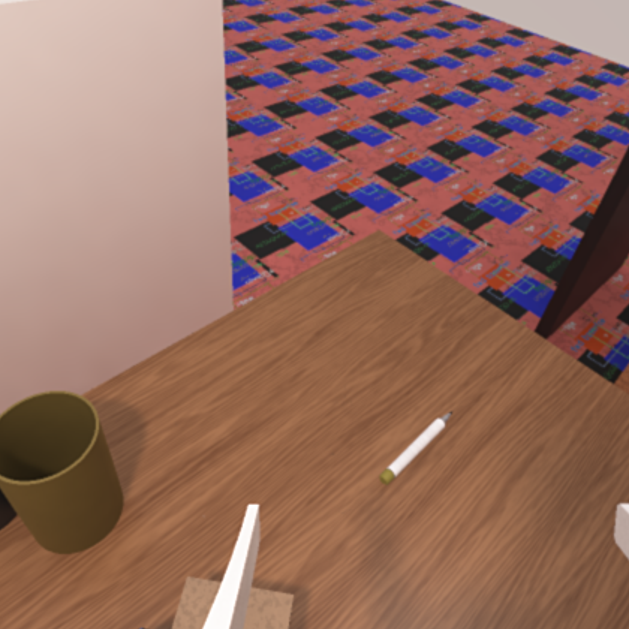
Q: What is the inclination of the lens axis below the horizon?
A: roughly 46 deg
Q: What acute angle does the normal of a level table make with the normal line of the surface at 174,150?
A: roughly 90 deg
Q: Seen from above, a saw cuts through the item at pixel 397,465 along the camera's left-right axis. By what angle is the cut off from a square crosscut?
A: roughly 41 deg
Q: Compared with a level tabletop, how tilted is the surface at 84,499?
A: roughly 90 deg
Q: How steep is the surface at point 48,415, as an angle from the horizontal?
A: roughly 90 deg
